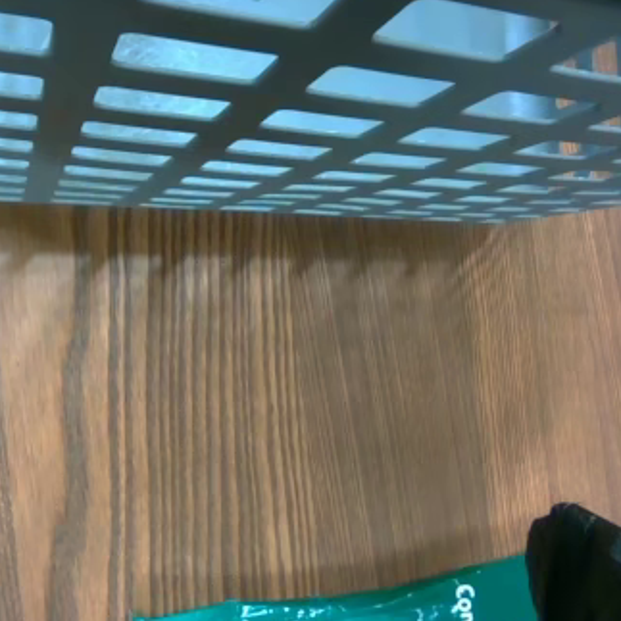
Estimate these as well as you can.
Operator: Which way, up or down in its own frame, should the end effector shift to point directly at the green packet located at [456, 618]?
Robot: It's down.
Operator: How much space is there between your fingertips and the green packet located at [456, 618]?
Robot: That's about 31 cm.
